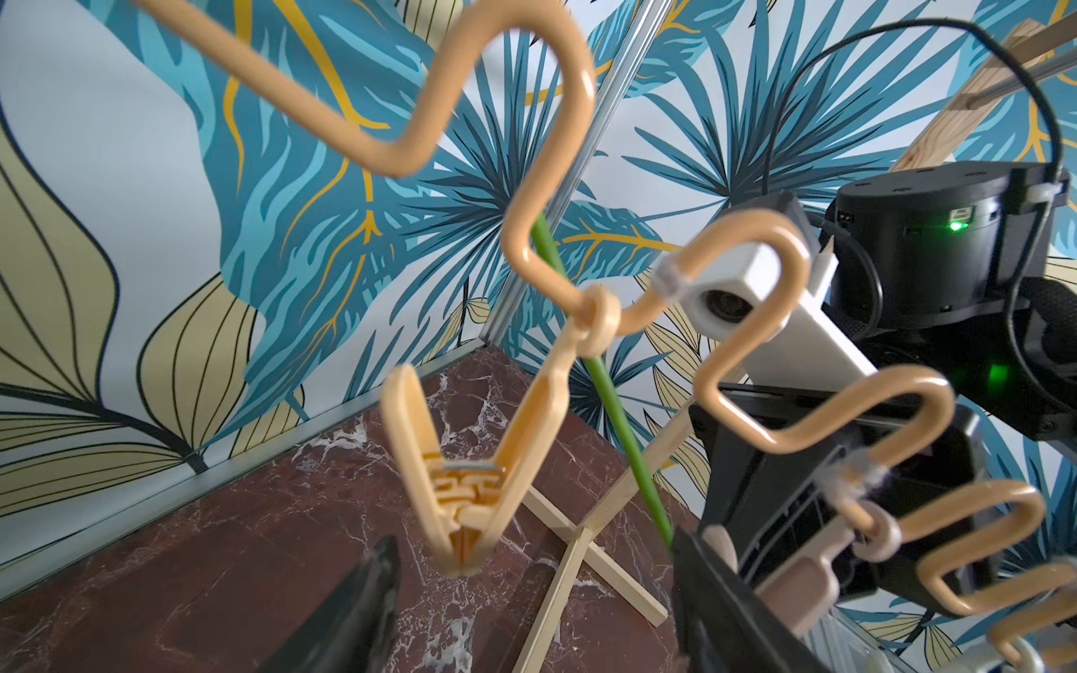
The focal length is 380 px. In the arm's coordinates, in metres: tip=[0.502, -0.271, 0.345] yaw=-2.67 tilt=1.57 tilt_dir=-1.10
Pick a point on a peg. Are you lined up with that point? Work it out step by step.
Peg: at (466, 466)
Spot straight below the gripper: below the picture
Offset right in the picture ~ -0.026 m
Offset up in the picture ~ 0.002 m
Picture right, in the arm's axes = (cos(yaw), sin(yaw)) = (cos(-2.67), sin(-2.67)) = (-0.891, -0.454)
Picture up, in the arm's axes = (-sin(yaw), cos(yaw)) = (0.454, -0.891)
Move = offset right * picture right + offset up * picture up = -0.026 * (-0.891, -0.454) + 0.002 * (0.454, -0.891) = (0.024, 0.010) m
New position = tip + move = (0.502, -0.271) + (0.024, 0.010) = (0.526, -0.261) m
Length of the move = sqrt(0.024**2 + 0.010**2) = 0.026 m
Lined up (within 0.02 m)? 0.026 >= 0.02, so no
